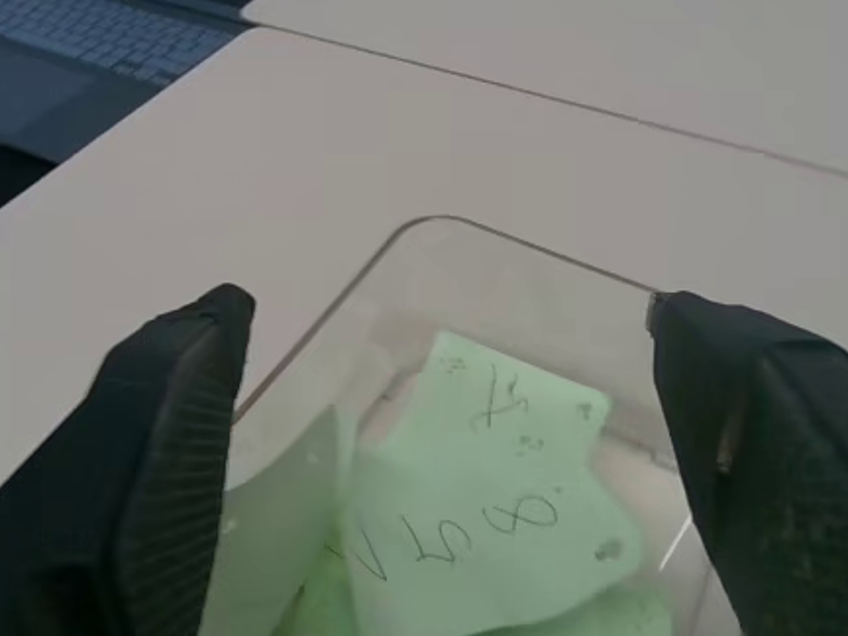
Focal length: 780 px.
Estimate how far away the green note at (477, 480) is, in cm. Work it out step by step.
Actual size ≈ 6.5 cm
Opposite edges: (344, 510), (586, 457)
Size in the image = √((586 − 344)² + (510 − 457)²) = 248 px
Depth = focal length × actual size ÷ size in the image = 780 × 6.5 ÷ 248 = 20.4 cm
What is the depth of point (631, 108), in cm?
35.4
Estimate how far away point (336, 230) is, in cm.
28.6
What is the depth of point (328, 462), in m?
0.20
